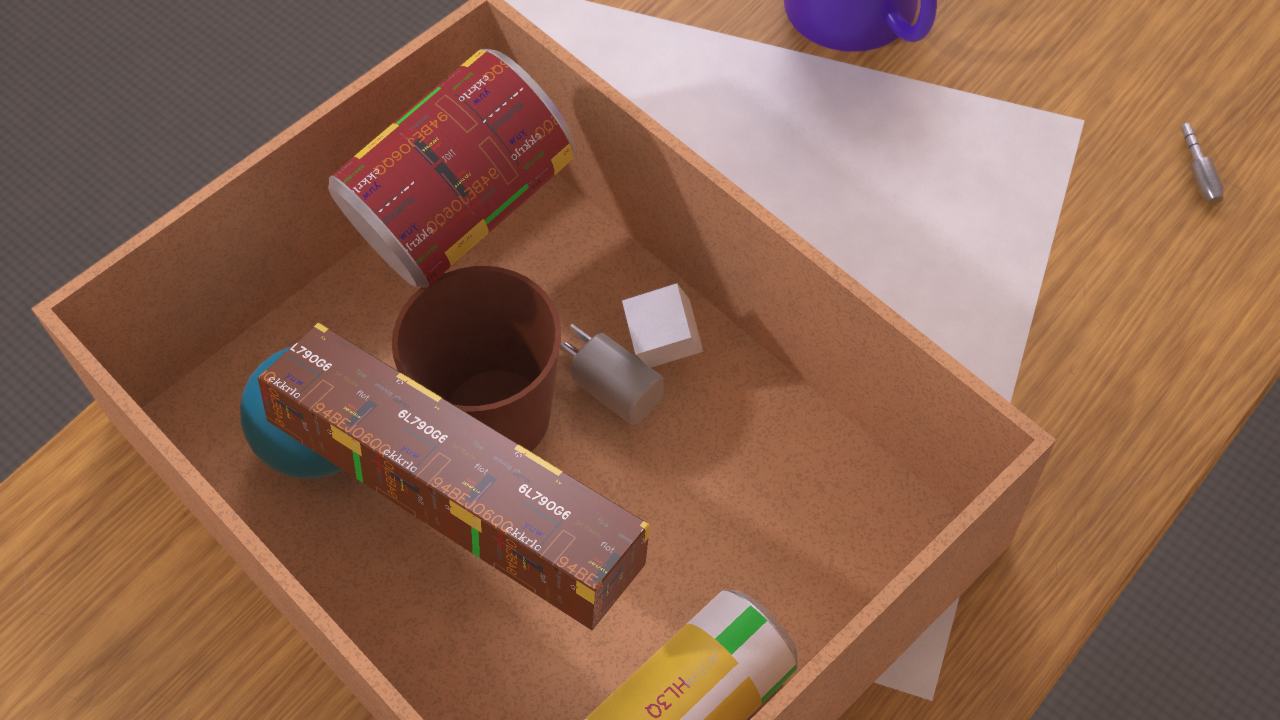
distance from camera to the can at (453, 166)?
Answer:
759 millimeters
Now find how far the cube at (662, 325) is from the spot at (209, 191).
Answer:
245 millimeters
What's the z-distance of the cube at (662, 325) from the camera?
Answer:
818 millimeters
Is the plug at (1203, 169) in excess of 500 millimeters from the lens?
Answer:
Yes
Camera-to-box at (456, 474) range?
Answer:
717 millimeters
The spot at (663, 605) is how far from the camera?
Answer:
799 millimeters
